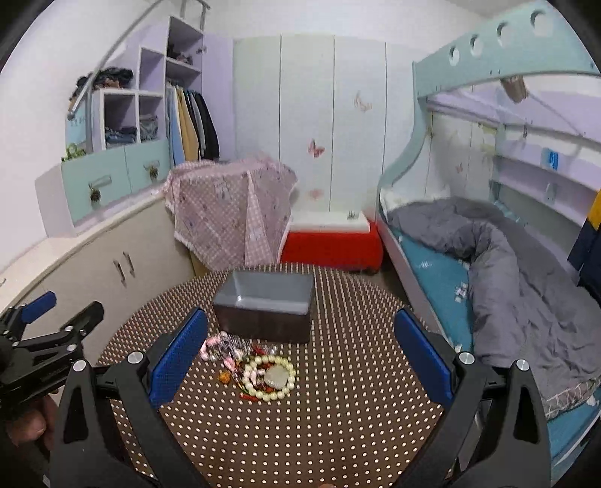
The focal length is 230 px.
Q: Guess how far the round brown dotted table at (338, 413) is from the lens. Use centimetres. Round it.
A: 22 centimetres
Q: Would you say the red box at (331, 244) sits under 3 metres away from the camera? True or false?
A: True
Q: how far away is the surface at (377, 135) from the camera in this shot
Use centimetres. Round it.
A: 152 centimetres
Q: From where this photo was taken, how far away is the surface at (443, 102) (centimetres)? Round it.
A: 127 centimetres
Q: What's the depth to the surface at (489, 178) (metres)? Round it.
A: 1.50 metres
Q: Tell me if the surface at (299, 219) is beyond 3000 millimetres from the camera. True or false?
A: False
